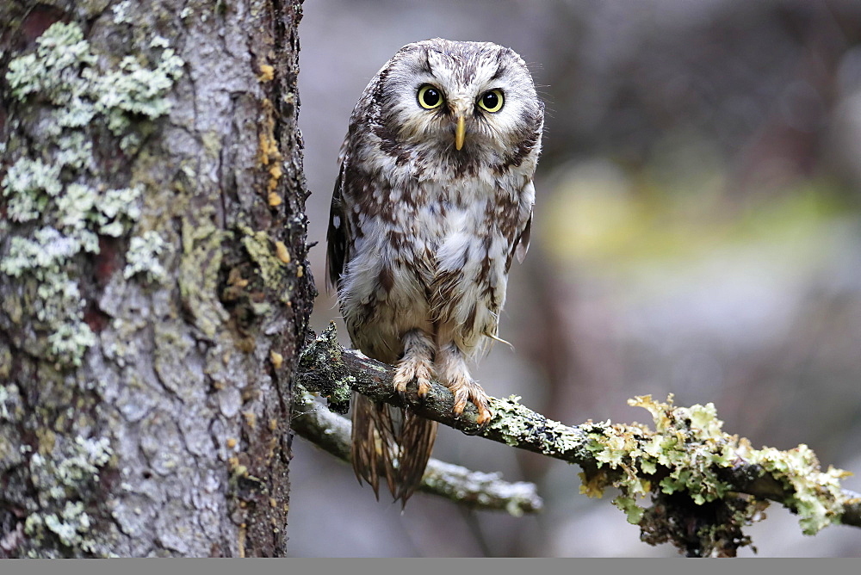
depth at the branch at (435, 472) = 593 mm
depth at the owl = 517 mm
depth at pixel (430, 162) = 515 mm
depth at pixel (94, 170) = 364 mm
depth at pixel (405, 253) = 521 mm
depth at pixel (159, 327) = 365 mm
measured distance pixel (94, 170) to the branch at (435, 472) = 296 mm
